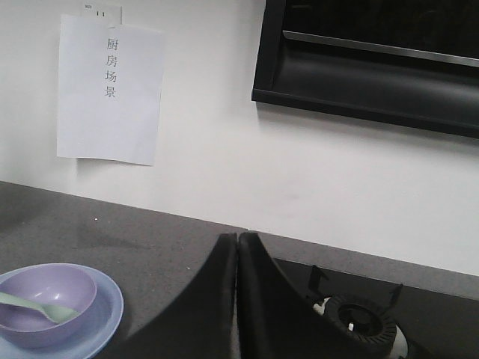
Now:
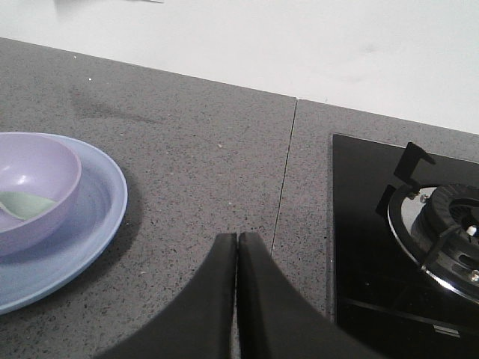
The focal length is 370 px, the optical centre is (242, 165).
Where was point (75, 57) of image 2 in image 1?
[85, 201]
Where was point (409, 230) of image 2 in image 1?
hidden
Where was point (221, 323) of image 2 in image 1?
on the gripper
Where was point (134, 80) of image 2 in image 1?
[128, 218]
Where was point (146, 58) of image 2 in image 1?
[138, 201]
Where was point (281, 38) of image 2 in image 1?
[234, 189]
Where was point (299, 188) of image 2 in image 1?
hidden
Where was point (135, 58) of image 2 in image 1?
[130, 201]
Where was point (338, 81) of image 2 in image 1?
[276, 218]
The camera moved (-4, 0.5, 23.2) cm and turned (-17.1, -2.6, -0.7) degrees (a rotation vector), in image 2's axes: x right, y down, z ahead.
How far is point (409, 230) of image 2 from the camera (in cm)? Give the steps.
Match in image 1: hidden, so can't triangulate
Estimated depth ≈ 38.5 cm
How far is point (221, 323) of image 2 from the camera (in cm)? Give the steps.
Match in image 1: it moves with the camera, so can't triangulate
Estimated depth ≈ 6.9 cm
